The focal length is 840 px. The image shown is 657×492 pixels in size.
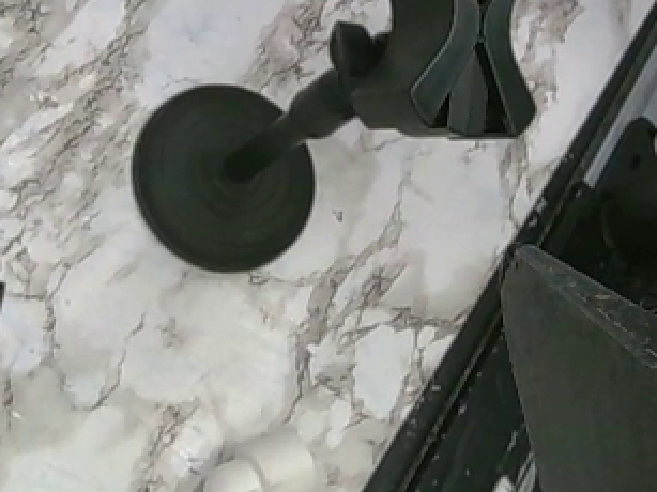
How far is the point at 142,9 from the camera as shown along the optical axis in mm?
481

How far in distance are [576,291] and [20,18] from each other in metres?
0.41

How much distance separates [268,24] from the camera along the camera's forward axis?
0.52m

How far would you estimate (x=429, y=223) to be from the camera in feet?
1.81

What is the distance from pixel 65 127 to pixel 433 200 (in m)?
0.24

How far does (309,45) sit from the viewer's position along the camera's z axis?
1.753ft

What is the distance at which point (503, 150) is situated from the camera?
598 millimetres

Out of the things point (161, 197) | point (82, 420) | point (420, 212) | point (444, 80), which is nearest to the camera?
point (444, 80)

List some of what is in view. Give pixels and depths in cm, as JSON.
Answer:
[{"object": "counter", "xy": [88, 45], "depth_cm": 45.9}, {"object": "black clip stand", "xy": [418, 54], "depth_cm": 28.2}]

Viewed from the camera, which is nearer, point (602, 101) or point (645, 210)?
point (645, 210)

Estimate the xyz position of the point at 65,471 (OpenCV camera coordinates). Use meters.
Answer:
(-0.128, 0.109, 0.411)

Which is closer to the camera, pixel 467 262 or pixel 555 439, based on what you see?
pixel 555 439

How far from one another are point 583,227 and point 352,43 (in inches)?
13.55

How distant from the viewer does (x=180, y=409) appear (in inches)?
17.54

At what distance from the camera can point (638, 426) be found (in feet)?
0.32

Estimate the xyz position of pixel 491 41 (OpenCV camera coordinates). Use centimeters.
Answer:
(5.6, -7.0, 28.5)

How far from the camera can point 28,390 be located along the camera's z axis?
410 millimetres

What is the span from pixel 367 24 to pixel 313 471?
0.29m
